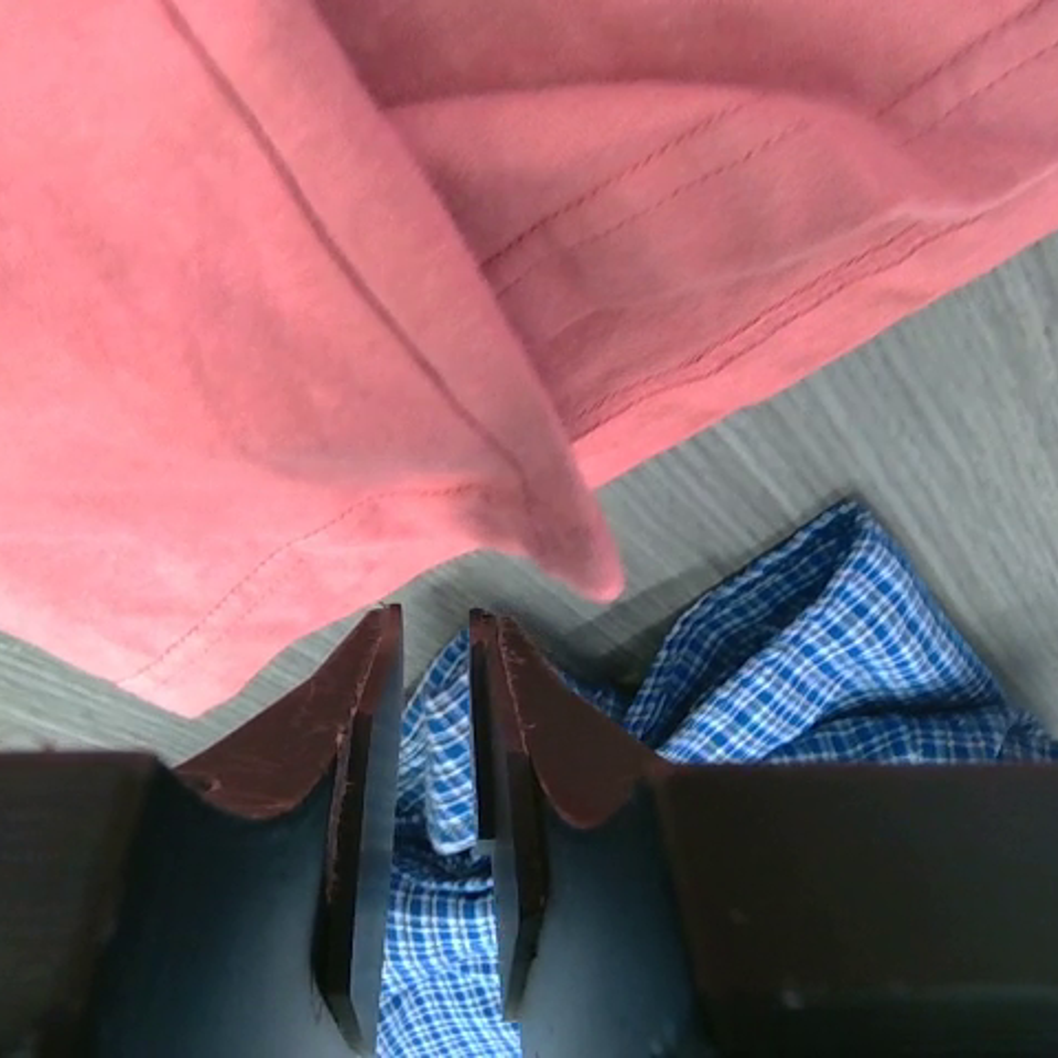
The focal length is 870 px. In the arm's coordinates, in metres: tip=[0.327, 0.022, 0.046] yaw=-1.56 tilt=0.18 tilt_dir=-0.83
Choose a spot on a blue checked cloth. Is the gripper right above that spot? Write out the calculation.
Blue checked cloth: at (821, 655)
Spot straight below the gripper: (426, 548)
Offset right in the picture ≈ 0.089 m
Offset up in the picture ≈ -0.039 m
Picture right, in the arm's axes = (cos(yaw), sin(yaw)) = (cos(-1.56), sin(-1.56)) = (0.011, -1.000)
Picture up, in the arm's axes = (-sin(yaw), cos(yaw)) = (1.000, 0.011)
Move = offset right × picture right + offset up × picture up = 0.089 × (0.011, -1.000) + (-0.039) × (1.000, 0.011) = (-0.038, -0.089) m
Goal = tip + move = (0.327, 0.022) + (-0.038, -0.089) = (0.289, -0.067) m
Distance to move = √((-0.038)² + (-0.089)²) = 0.097 m
Lined up (within 0.02 m)? 0.097 ≥ 0.02, so no
